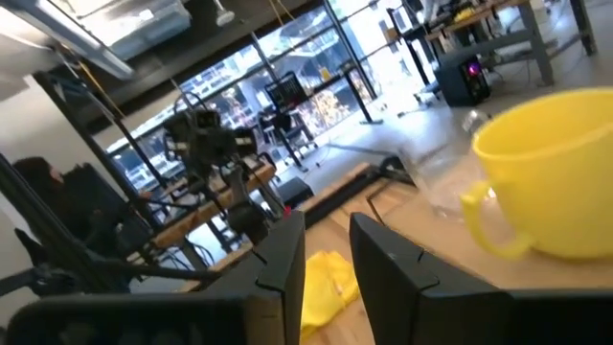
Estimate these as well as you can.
how far sideways is the yellow mug near column 555, row 192 from the tool tip right by 13.6 cm
Tell me the along-axis distance from the gripper's tips to the yellow mug near column 555, row 192. approximately 7.0 cm
